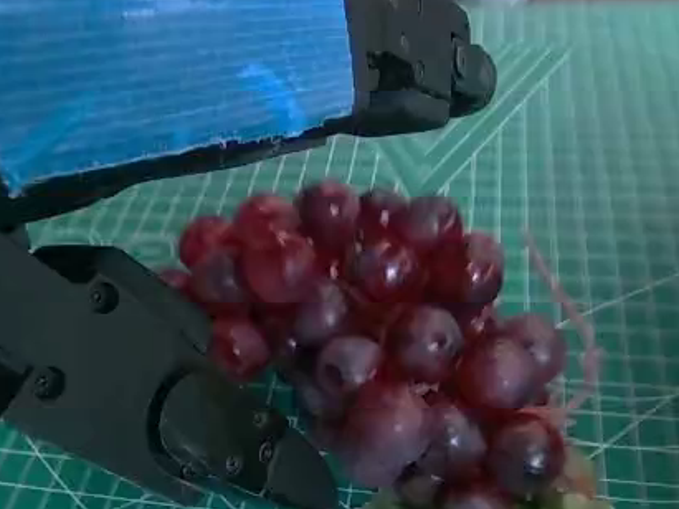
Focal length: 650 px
the camera and the spot at pixel (215, 103) more than 0.09m apart?
1) No
2) Yes
1
How far back from the lens is the spot at pixel (357, 342)?
1) 0.080m
2) 0.148m
2
Has the spot at pixel (9, 83) got more than 0.03m of space between it and the camera?
1) No
2) Yes
2
